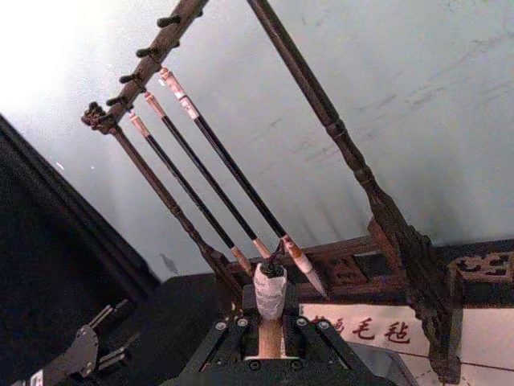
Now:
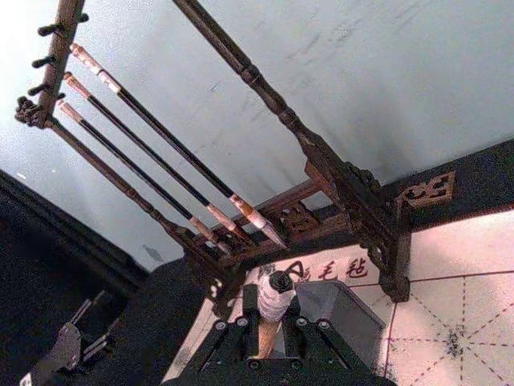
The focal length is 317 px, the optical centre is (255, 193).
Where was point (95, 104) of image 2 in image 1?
[168, 125]
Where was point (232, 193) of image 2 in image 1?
[284, 233]
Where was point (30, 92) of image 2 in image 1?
[108, 103]
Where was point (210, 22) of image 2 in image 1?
[308, 74]
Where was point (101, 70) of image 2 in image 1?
[184, 96]
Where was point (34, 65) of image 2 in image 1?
[121, 80]
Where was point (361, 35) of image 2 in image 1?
[440, 102]
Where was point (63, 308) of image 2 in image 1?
[72, 302]
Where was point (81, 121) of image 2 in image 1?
[148, 137]
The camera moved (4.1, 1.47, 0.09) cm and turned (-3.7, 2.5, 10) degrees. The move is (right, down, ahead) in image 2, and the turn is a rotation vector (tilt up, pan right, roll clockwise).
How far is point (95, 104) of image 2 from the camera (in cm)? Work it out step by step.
In image 1: (168, 125)
Lens distortion: small
With the camera's turn undone = (168, 125) rotated by (3.7, -2.5, -10) degrees = (139, 120)
Disparity in x = 139 - 95 = 44 px
Pixels from centre = 139 - 255 = -116 px
Depth = (focal length * move right - pixels from centre * move ahead) / disparity = (317 * 4.1 - (-116) * 0.09) / 44 = (1299.7 - (-10.44)) / 44 = 1310.14 / 44 = 29.8 cm
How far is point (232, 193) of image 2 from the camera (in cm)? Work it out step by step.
In image 1: (284, 233)
Lens distortion: small
With the camera's turn undone = (284, 233) rotated by (3.7, -2.5, -10) degrees = (275, 208)
Disparity in x = 275 - 232 = 43 px
Pixels from centre = 275 - 255 = 20 px
Depth = (focal length * move right - pixels from centre * move ahead) / disparity = (317 * 4.1 - 20 * 0.09) / 43 = (1299.7 - 1.8) / 43 = 1297.9 / 43 = 30.2 cm
